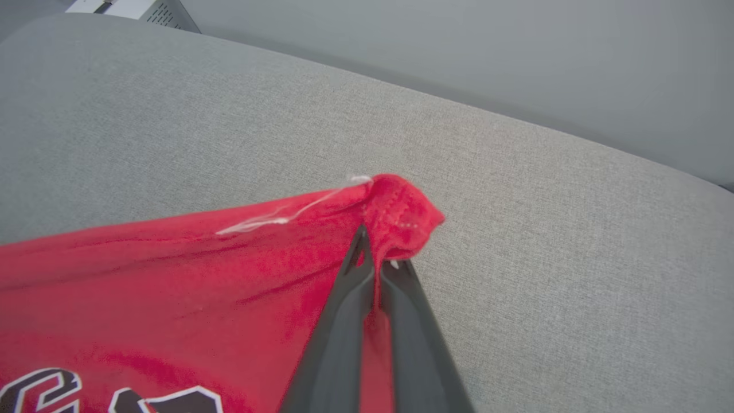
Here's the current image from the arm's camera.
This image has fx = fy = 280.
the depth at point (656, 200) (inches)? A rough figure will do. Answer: 10
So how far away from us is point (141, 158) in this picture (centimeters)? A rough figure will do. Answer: 28
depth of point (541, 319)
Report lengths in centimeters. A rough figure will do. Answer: 22
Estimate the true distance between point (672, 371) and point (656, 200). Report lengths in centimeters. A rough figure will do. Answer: 15
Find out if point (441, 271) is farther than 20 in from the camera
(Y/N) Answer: N
